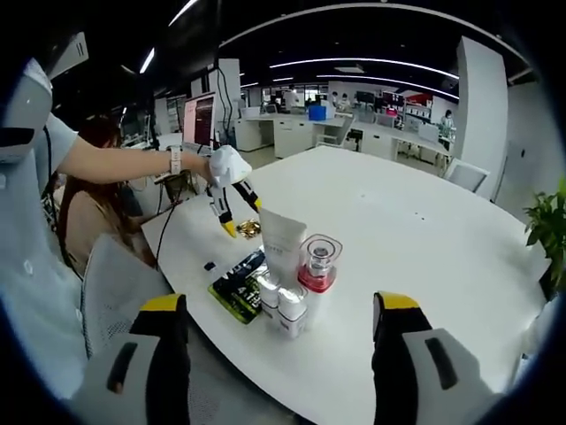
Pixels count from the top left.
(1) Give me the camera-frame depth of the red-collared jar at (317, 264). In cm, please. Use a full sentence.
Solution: The distance from the camera to the red-collared jar at (317, 264) is 17.7 centimeters.
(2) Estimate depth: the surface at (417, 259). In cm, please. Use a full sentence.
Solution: Seen from the camera, the surface at (417, 259) lies at a depth of 33.8 centimeters.
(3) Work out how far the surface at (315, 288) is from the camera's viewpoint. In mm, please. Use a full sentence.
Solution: The surface at (315, 288) is at a depth of 185 millimeters.
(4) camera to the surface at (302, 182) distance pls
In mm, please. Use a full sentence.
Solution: The estimated depth of the surface at (302, 182) from the camera is 691 millimeters.
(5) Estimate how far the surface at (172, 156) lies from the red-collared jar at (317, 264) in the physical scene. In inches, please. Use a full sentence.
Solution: As the crow flies, the red-collared jar at (317, 264) to the surface at (172, 156) is 13.3 inches.
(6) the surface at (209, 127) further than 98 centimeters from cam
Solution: No.
